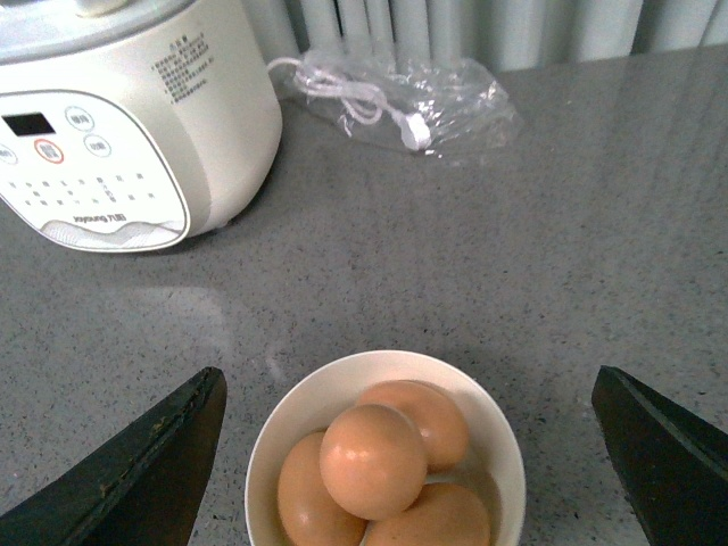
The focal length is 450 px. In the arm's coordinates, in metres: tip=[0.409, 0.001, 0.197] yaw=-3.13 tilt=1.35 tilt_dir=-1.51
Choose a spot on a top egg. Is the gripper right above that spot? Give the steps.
Top egg: at (371, 458)
Going straight down, the gripper lands at: (436, 537)
Offset right in the picture ≈ -0.019 m
Offset up in the picture ≈ 0.015 m
Picture right, in the arm's axes = (cos(yaw), sin(yaw)) = (cos(-3.13), sin(-3.13)) = (-1.000, -0.012)
Picture up, in the arm's axes = (-sin(yaw), cos(yaw)) = (0.012, -1.000)
Move = offset right · picture right + offset up · picture up = -0.019 · (-1.000, -0.012) + 0.015 · (0.012, -1.000) = (0.019, -0.015) m
New position = tip + move = (0.409, 0.001) + (0.019, -0.015) = (0.428, -0.014) m
Length of the move = √(0.019² + (-0.015)²) = 0.024 m
Lined up (within 0.02 m)? 0.024 ≥ 0.02, so no
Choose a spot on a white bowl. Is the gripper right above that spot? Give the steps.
White bowl: at (297, 413)
Going straight down, the gripper lands at: (436, 537)
Offset right in the picture ≈ -0.061 m
Offset up in the picture ≈ 0.057 m
Picture right, in the arm's axes = (cos(yaw), sin(yaw)) = (cos(-3.13), sin(-3.13)) = (-1.000, -0.012)
Picture up, in the arm's axes = (-sin(yaw), cos(yaw)) = (0.012, -1.000)
Move = offset right · picture right + offset up · picture up = -0.061 · (-1.000, -0.012) + 0.057 · (0.012, -1.000) = (0.062, -0.056) m
New position = tip + move = (0.409, 0.001) + (0.062, -0.056) = (0.471, -0.055) m
Length of the move = √(0.062² + (-0.056)²) = 0.084 m
Lined up (within 0.02 m)? 0.084 ≥ 0.02, so no
